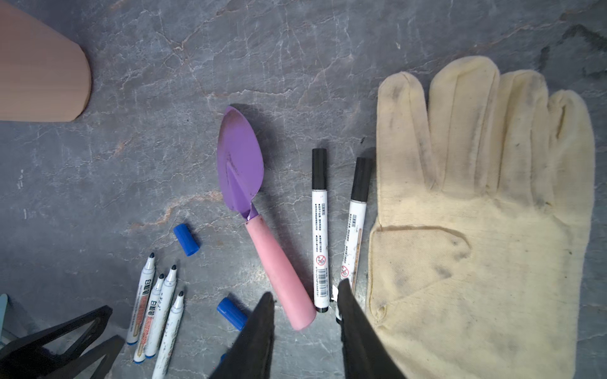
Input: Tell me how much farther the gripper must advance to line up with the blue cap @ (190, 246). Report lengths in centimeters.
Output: 12.2 cm.
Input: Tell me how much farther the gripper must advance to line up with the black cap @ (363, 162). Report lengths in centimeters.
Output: 10.1 cm.
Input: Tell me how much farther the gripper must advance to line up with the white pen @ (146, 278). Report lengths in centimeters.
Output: 12.5 cm.
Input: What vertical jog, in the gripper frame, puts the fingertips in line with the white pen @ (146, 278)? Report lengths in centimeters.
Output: 13.0 cm down.
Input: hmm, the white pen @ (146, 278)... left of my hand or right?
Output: Left.
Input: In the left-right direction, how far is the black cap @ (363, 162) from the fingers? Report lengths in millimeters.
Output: 48 mm to the right.
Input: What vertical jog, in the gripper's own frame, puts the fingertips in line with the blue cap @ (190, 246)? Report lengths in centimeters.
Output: 8.0 cm down.
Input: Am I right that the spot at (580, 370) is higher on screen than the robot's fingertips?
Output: No.
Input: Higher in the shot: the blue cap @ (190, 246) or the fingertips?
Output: The blue cap @ (190, 246).
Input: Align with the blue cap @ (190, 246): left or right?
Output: Left.
